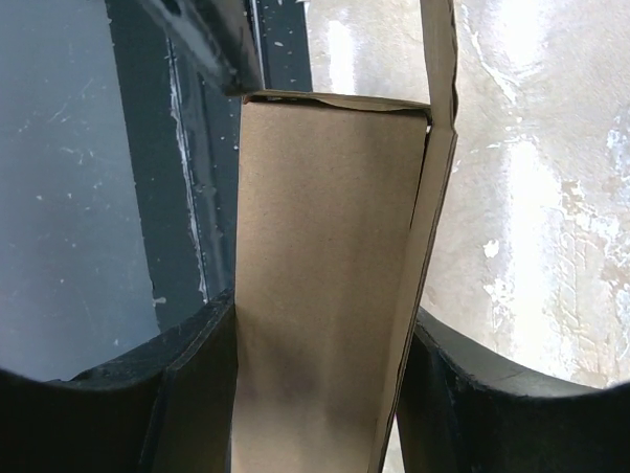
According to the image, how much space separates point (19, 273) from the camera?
37.3 cm

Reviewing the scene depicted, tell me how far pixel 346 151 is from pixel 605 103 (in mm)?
209

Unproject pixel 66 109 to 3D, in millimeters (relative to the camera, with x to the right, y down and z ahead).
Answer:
(-200, -102, 331)

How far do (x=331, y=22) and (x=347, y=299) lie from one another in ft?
0.723

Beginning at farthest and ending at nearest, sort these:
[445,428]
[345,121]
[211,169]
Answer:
1. [211,169]
2. [345,121]
3. [445,428]

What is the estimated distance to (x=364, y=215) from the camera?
10.9 centimetres

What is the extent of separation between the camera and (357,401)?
0.401 feet

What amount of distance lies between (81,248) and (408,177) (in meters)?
0.332

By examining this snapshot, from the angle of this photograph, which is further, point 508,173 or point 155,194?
point 155,194

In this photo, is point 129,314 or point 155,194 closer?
point 155,194

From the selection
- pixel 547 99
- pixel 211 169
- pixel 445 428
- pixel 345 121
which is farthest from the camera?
pixel 211 169

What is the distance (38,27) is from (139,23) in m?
0.096

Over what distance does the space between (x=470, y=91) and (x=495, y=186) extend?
0.061 m

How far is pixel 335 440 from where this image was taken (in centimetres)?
12.7

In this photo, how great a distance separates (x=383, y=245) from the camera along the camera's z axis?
0.110 metres

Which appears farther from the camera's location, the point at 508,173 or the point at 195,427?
the point at 508,173

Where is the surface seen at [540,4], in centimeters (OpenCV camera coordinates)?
(12.9, -13.2, 23.4)

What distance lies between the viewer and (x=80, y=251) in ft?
1.148

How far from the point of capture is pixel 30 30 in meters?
0.330

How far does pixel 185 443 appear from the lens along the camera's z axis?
81mm

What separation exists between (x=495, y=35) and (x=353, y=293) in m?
0.210

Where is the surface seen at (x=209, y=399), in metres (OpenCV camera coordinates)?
(-0.026, 0.040, 0.099)

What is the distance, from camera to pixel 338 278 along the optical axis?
115 mm
